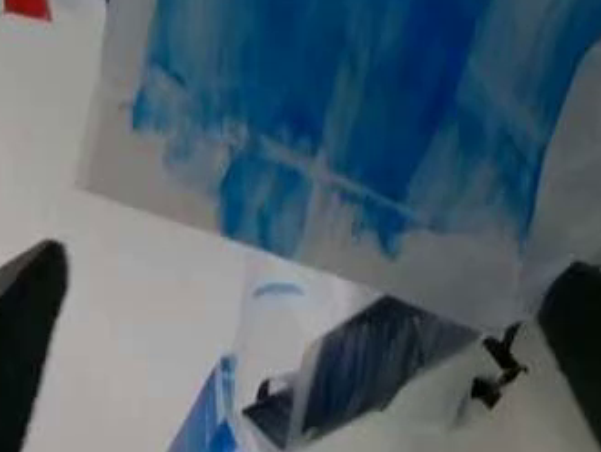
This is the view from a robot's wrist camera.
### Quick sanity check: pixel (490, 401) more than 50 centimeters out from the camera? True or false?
false

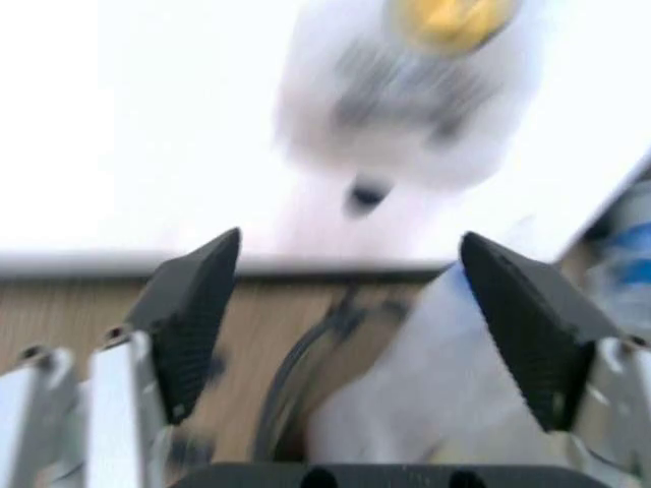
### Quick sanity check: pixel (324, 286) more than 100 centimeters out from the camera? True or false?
false

